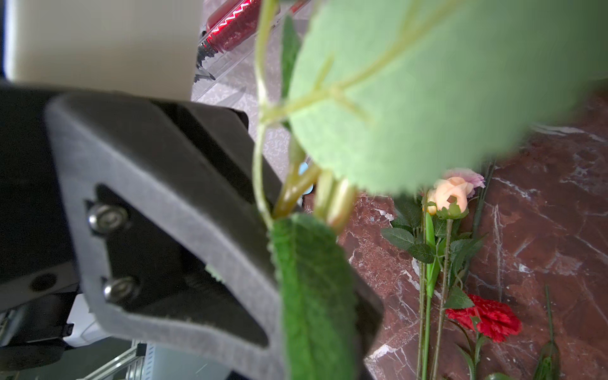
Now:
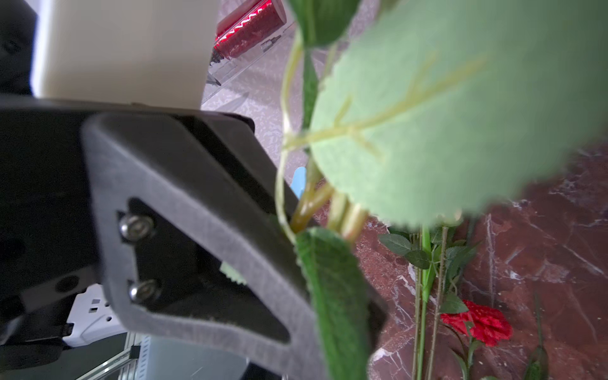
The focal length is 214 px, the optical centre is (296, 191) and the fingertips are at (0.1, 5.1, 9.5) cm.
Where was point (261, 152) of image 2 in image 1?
[247, 140]
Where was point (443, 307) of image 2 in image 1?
[448, 302]
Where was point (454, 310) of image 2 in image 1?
[460, 305]
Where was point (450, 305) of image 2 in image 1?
[455, 300]
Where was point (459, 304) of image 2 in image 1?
[465, 299]
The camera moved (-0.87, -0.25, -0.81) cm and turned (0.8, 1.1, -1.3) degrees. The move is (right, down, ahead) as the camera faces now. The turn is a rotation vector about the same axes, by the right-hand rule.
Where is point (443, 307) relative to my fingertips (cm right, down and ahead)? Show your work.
Match in image 1: (448, 302)
Lens distortion: small
Without the rotation = (448, 302) rotated by (-0.8, -1.1, 1.3) degrees = (440, 308)
Disparity in x = 440 - 443 = -3 px, too small to triangulate
Depth by eye ≈ 26.9 cm
Right of the camera ≈ 18.6 cm
Down from the camera ≈ 13.7 cm
From the fingertips = (right, down, depth) - fingertips = (18.6, 13.7, 26.9) - (0.1, 5.1, 9.5) = (18.5, 8.6, 17.4) cm
Between the fingers? no
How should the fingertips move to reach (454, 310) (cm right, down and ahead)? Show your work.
Match in image 1: (460, 305)
Lens distortion: small
Without the rotation = (460, 305) rotated by (-0.8, -1.1, 1.3) degrees = (452, 311)
Disparity in x = 452 - 454 = -2 px, too small to triangulate
Depth by eye ≈ 25.3 cm
Right of the camera ≈ 18.8 cm
Down from the camera ≈ 13.2 cm
From the fingertips = (right, down, depth) - fingertips = (18.8, 13.2, 25.3) - (0.1, 5.1, 9.5) = (18.7, 8.1, 15.8) cm
Between the fingers? no
